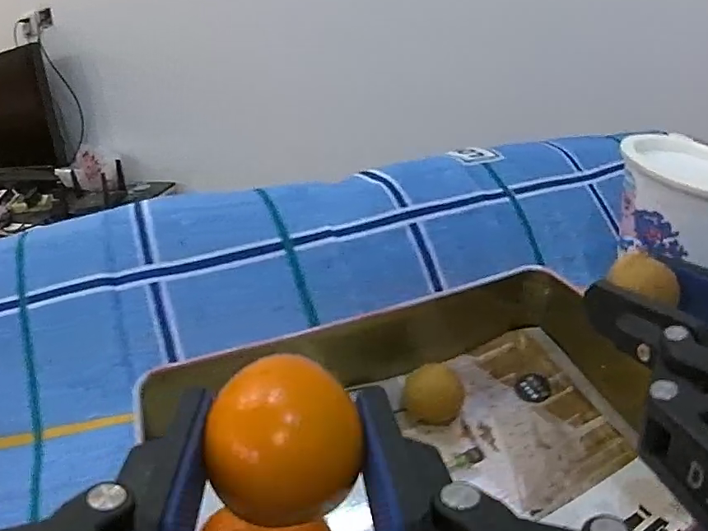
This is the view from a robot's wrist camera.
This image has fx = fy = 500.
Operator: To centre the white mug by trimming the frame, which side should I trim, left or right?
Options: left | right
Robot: left
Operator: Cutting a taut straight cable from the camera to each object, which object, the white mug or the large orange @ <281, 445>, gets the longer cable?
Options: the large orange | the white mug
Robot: the white mug
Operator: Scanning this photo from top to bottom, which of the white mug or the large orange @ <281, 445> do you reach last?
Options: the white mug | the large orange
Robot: the large orange
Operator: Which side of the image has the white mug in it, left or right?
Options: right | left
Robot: right
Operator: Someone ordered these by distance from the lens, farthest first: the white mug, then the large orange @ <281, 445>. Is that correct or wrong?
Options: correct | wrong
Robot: correct
